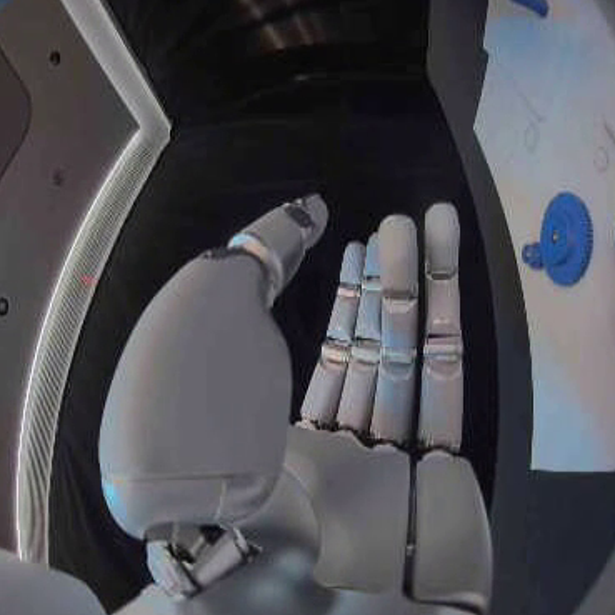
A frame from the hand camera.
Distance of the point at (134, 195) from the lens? 1030 millimetres
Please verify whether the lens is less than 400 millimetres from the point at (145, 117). No
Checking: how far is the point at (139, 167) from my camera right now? 1045 millimetres
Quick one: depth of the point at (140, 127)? 1049 millimetres
